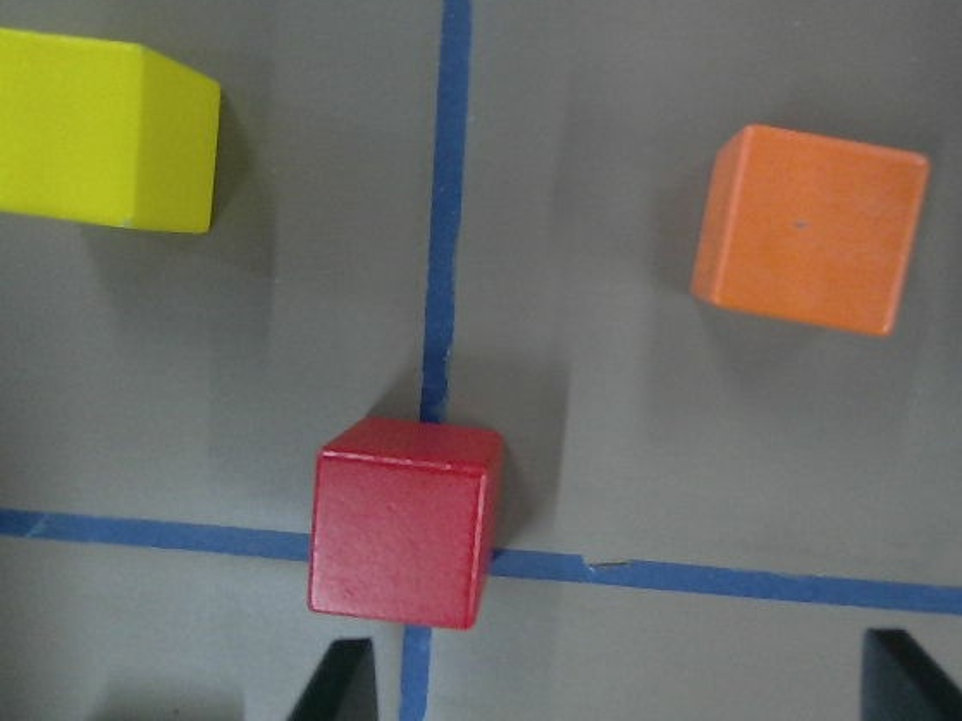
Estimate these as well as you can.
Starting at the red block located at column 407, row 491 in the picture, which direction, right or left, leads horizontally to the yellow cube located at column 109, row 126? Left.
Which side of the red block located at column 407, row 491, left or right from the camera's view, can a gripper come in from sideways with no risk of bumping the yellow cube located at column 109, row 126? Right.
